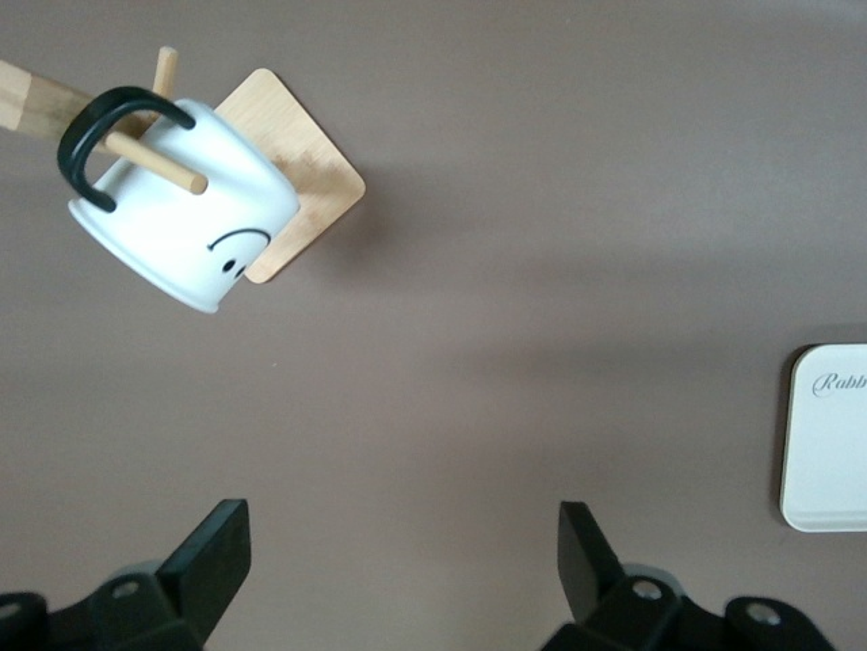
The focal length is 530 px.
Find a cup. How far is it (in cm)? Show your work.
Pixel: (191, 243)
Opposite edges: (114, 254), (223, 119)
Size in pixels = √((223 - 114)² + (254 - 119)²) = 174 px
Actual size ≈ 9.0 cm
Distance from the camera = focal length × actual size / size in pixels = 530 × 9.0 / 174 = 27.4 cm
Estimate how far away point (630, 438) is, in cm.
59.6
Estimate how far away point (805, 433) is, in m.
0.59
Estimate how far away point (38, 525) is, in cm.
61.9
